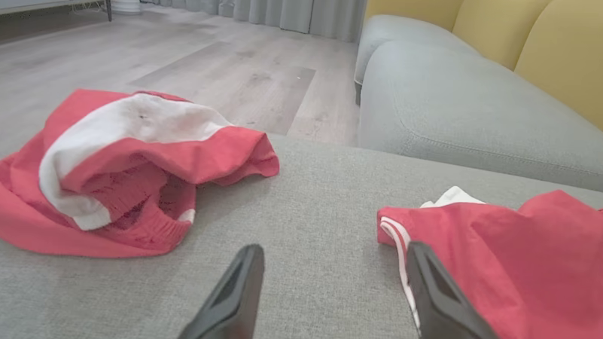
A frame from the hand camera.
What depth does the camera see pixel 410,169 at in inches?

Approx. 16.7 inches.

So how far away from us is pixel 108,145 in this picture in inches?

Approx. 8.0 inches.

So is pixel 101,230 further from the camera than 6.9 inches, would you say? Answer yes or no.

Yes.

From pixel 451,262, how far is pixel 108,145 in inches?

Approx. 8.2 inches.

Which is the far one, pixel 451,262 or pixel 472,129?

Pixel 472,129.

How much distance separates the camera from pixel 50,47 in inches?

Approx. 80.7 inches.

